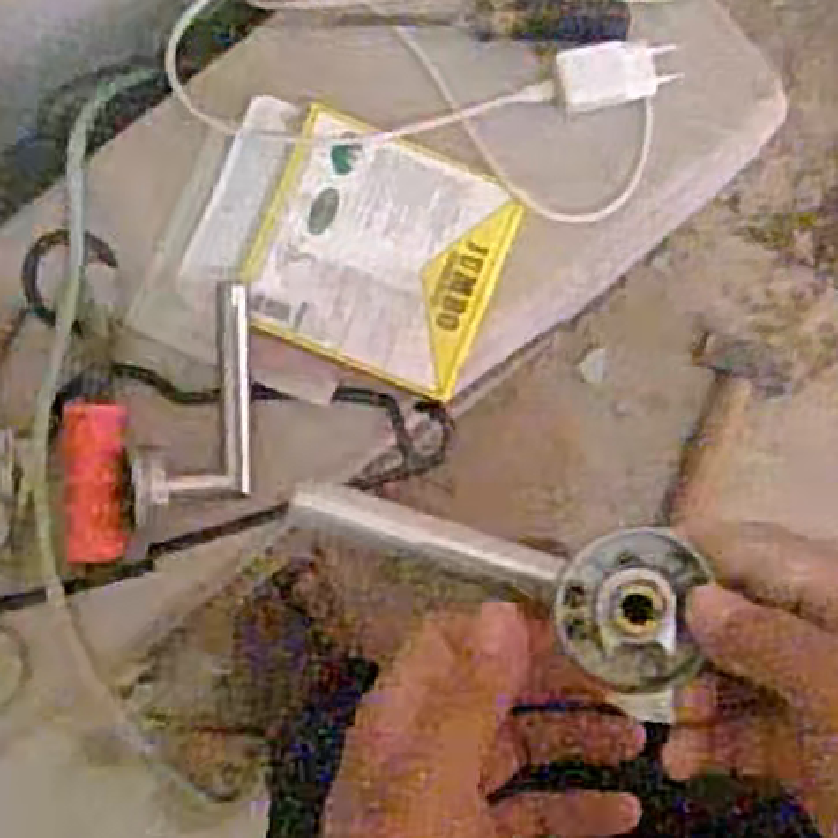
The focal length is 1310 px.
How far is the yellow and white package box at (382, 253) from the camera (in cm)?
76.9
